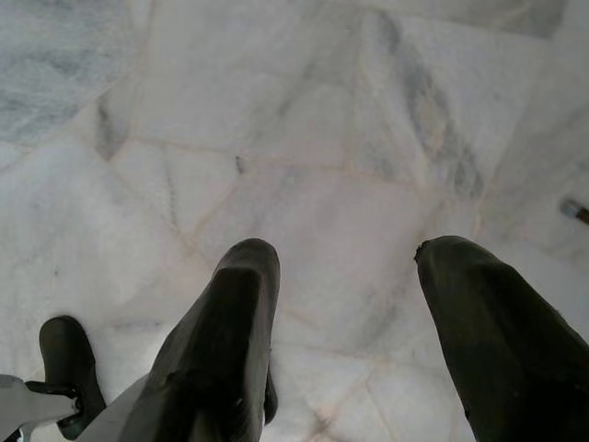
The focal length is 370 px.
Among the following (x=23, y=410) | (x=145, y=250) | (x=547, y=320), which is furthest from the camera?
(x=145, y=250)

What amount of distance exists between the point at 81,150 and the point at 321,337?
53.1 centimetres

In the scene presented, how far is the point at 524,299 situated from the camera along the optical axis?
6.5 centimetres

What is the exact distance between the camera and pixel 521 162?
2.194 feet

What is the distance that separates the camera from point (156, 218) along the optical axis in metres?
0.636

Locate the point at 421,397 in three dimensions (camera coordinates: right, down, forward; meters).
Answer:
(0.218, 0.307, 0.624)

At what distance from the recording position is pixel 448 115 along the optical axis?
0.671 m

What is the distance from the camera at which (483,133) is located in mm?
671

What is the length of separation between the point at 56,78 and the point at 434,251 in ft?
2.520

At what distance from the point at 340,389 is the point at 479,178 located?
1.464 ft

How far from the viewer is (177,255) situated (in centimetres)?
63.1

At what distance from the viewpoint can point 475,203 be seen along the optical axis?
65.7 centimetres

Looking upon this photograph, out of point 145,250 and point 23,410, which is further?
point 145,250

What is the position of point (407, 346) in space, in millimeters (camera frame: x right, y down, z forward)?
(195, 222, 631)

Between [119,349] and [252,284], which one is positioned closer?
[252,284]

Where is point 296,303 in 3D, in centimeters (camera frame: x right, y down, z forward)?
(0.4, 14.8, 63.2)

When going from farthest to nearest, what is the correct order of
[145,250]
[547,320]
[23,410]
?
[145,250], [23,410], [547,320]

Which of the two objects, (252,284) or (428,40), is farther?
(428,40)

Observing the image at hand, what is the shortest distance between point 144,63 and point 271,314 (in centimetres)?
69.8

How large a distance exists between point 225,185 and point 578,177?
2.120 feet

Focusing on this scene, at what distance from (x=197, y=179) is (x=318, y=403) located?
17.22 inches

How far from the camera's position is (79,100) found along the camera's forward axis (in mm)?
649

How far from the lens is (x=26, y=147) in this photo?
640 mm
